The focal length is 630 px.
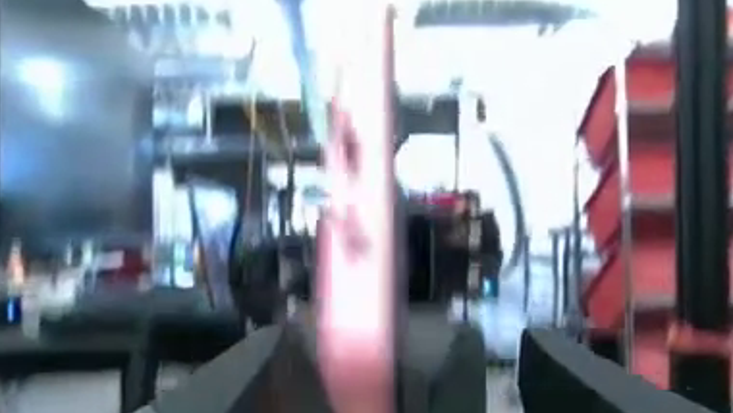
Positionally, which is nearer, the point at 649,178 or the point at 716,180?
the point at 716,180

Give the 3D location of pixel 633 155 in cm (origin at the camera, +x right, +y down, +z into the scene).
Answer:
(95.6, -18.0, 227.2)

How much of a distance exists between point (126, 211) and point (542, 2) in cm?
371.2

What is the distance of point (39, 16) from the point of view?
85.9cm

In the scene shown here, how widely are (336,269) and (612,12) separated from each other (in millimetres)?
4651

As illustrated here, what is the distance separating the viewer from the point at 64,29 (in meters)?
0.931

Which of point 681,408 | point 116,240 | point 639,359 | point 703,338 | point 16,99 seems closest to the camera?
point 681,408

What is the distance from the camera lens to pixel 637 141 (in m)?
2.281

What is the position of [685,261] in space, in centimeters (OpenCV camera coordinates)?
(27.4, 4.8, 53.8)

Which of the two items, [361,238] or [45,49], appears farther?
[45,49]

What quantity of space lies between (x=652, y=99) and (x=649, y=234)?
0.487 meters

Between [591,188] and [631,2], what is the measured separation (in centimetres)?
229.0

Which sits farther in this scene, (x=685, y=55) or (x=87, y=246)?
(x=87, y=246)

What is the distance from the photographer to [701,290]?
0.529 metres

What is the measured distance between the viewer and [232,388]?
77 millimetres

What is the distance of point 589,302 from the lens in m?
2.597

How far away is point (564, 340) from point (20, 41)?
885 millimetres

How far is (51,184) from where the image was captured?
88.4 centimetres

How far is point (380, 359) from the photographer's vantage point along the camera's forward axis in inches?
4.85

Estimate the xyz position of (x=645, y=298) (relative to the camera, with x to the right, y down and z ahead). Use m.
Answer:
(1.010, 0.335, 2.265)

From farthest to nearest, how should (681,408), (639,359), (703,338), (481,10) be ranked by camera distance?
(481,10) → (639,359) → (703,338) → (681,408)

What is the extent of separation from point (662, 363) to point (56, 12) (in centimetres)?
220.7

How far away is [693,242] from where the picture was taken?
21.03 inches
